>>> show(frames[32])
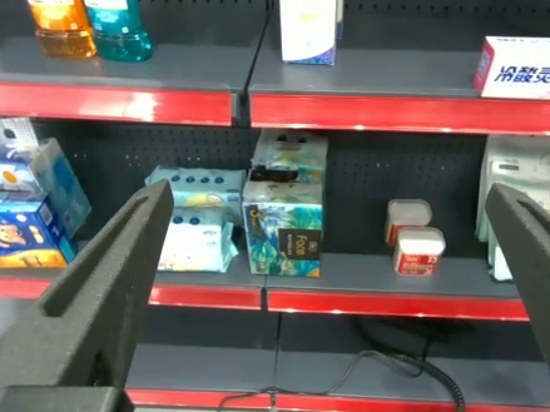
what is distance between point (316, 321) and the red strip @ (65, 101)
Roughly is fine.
810 mm
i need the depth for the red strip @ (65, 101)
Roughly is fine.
521 mm
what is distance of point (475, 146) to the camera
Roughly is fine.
841 mm
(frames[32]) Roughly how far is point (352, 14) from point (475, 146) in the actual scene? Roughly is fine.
385 mm
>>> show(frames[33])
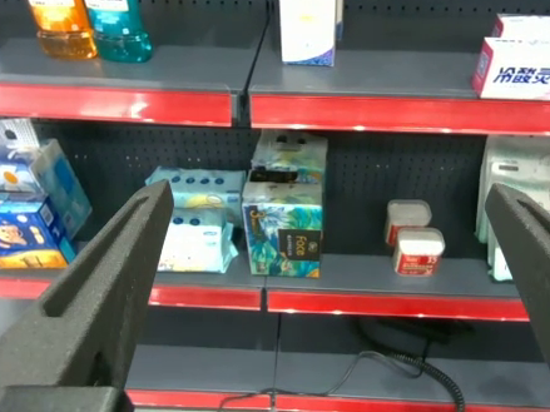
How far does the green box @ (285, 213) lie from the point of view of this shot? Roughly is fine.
668 mm
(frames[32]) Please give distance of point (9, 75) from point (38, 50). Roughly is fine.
90 mm
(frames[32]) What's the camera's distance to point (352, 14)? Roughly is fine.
692 mm
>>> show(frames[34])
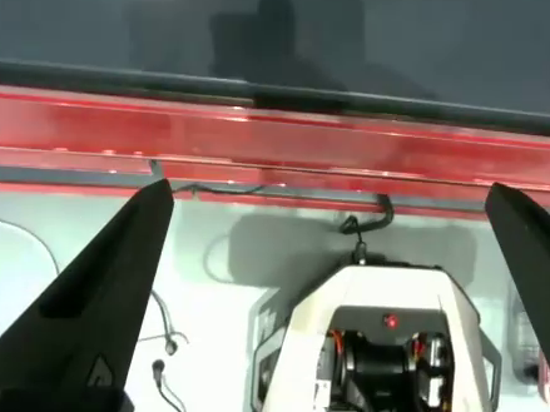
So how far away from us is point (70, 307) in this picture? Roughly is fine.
84 mm
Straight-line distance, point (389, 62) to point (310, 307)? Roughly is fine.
745 mm
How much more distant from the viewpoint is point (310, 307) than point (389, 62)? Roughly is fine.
692 mm
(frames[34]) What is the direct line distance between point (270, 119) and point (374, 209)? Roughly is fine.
930 mm
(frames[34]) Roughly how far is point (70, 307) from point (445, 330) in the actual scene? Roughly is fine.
942 mm
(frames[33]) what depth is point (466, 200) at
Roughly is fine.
926 mm
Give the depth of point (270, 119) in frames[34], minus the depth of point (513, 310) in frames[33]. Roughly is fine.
-571 mm
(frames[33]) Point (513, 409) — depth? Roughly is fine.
939 mm
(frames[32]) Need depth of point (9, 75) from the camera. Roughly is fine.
523 mm
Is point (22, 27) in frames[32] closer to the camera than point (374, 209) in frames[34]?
Yes
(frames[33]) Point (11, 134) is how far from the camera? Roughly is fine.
767 mm
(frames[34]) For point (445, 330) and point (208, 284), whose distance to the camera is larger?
Point (208, 284)
